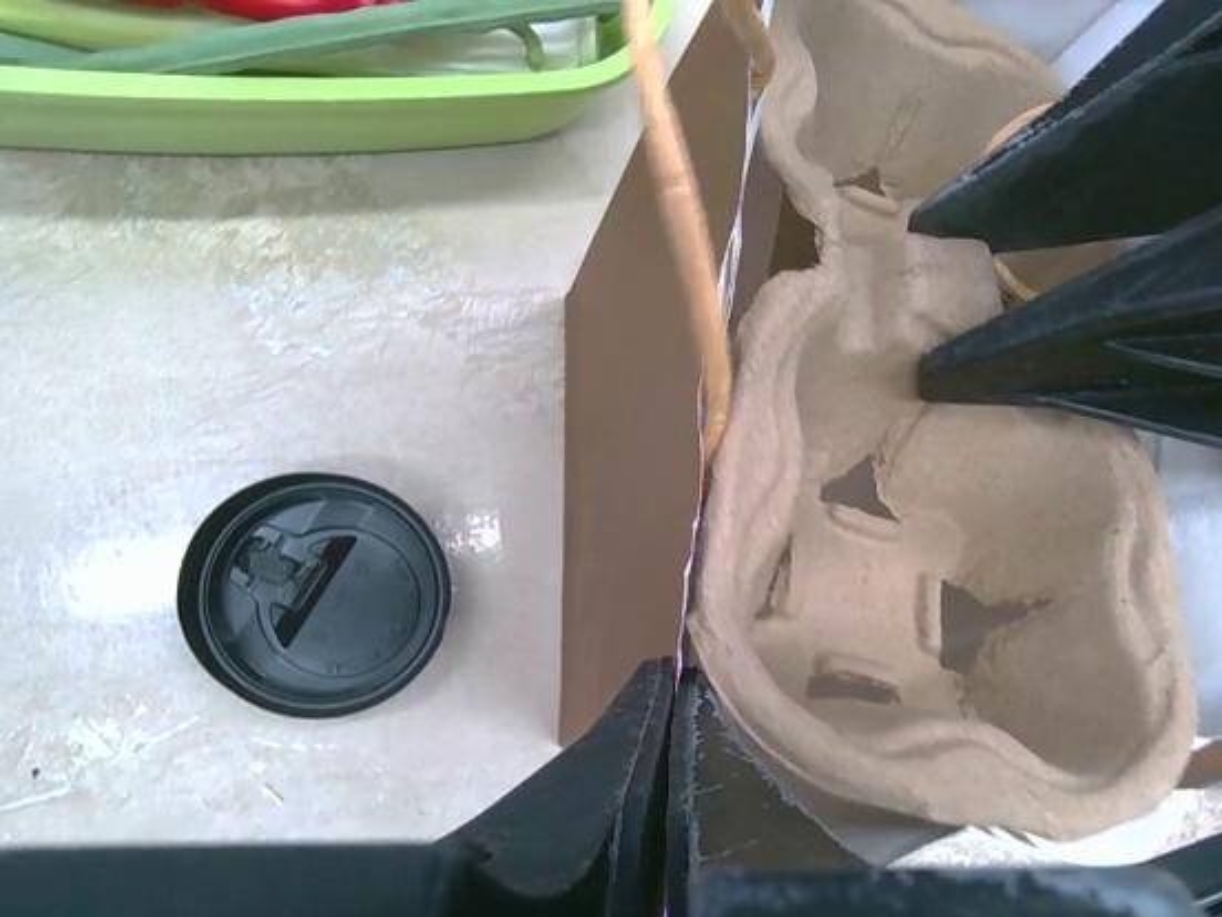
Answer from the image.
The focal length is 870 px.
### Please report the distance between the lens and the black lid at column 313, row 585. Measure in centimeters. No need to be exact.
33 cm

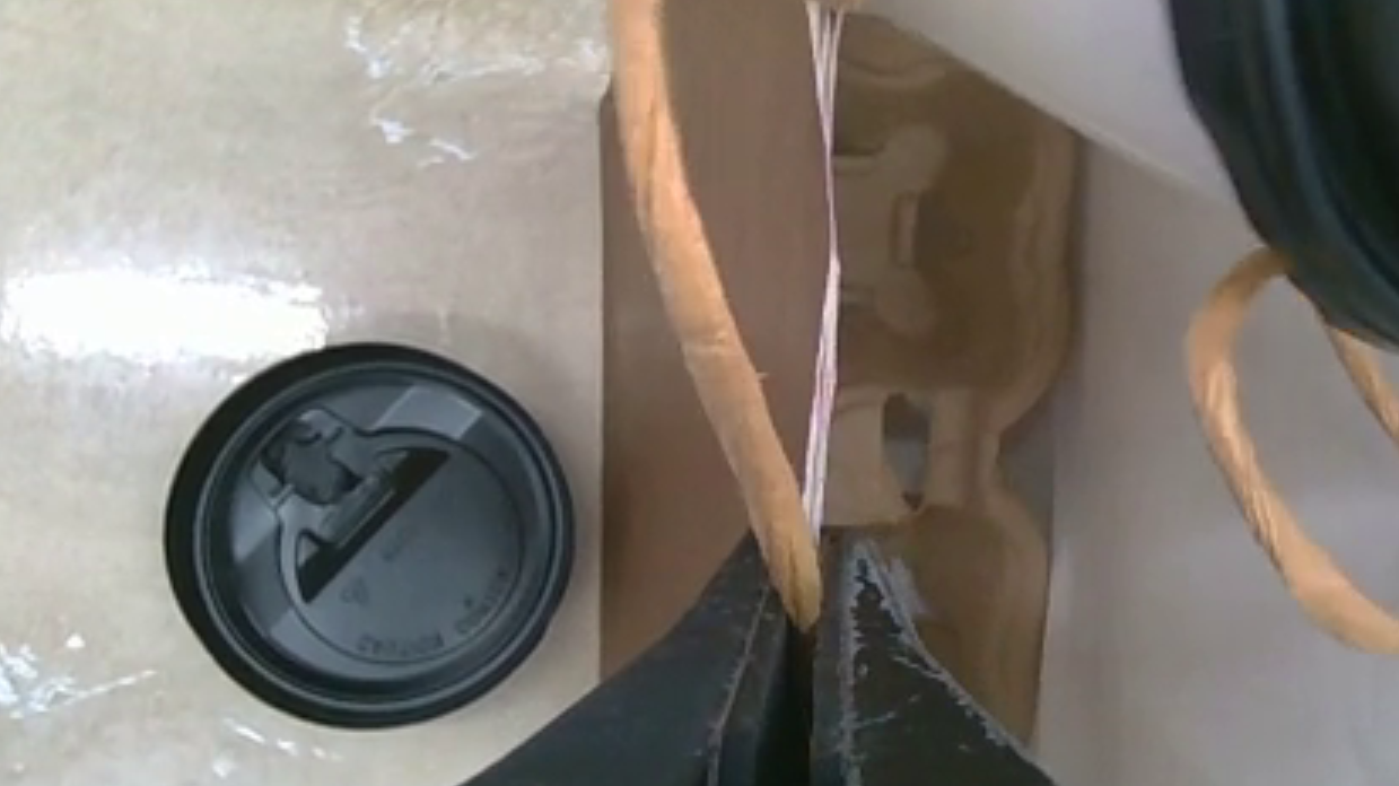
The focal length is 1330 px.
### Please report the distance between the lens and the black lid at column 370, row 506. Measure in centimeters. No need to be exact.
33 cm

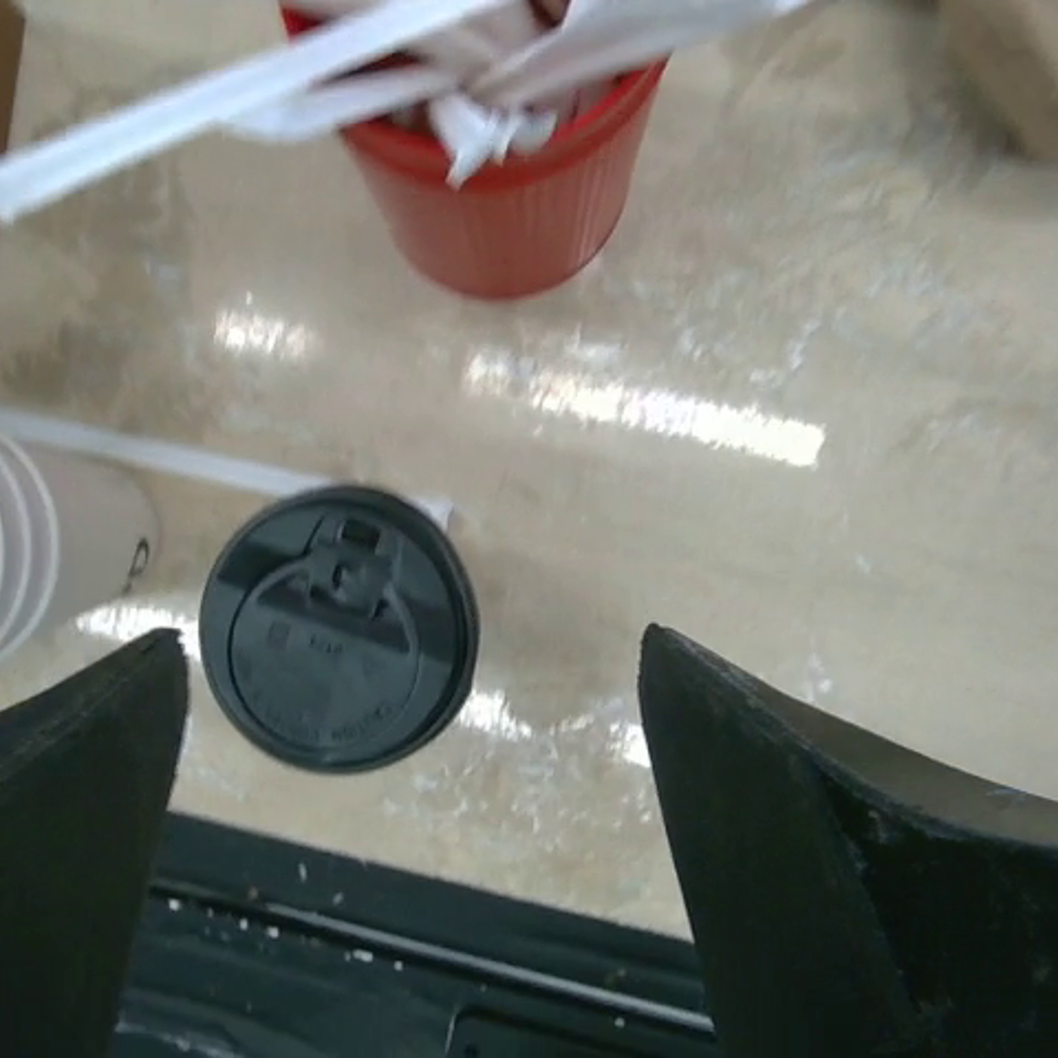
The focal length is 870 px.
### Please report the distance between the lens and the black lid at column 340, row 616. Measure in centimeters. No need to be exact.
27 cm

